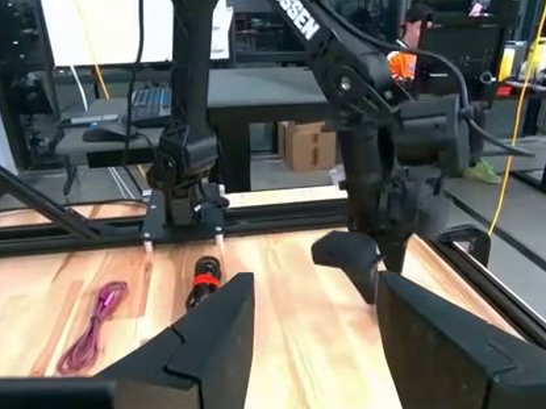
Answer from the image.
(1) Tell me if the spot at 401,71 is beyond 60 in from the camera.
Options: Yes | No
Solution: Yes
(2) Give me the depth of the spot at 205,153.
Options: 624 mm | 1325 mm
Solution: 624 mm
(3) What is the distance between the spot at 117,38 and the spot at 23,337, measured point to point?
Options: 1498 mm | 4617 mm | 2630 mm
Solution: 2630 mm
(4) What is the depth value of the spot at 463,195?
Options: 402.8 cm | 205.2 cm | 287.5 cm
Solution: 287.5 cm
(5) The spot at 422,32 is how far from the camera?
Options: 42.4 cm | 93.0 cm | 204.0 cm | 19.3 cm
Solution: 204.0 cm
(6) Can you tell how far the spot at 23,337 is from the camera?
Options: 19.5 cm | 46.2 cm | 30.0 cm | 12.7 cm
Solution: 46.2 cm
